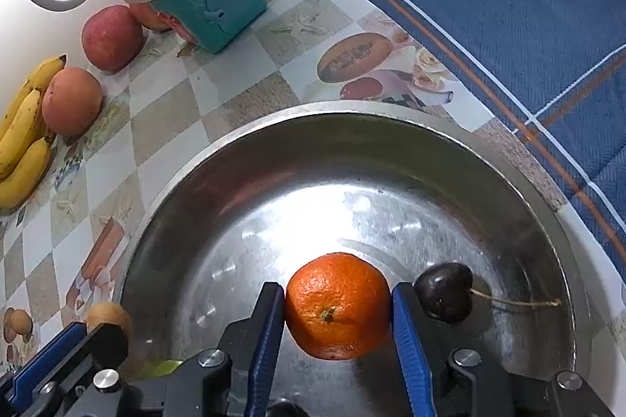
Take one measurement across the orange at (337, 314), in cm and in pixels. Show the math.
Real size ≈ 3.9 cm
Edge pixels: (337, 252), (337, 361)
Size in pixels = 361 − 252 = 109 px
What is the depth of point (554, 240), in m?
0.117
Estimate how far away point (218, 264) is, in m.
0.194
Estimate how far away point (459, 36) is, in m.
0.204
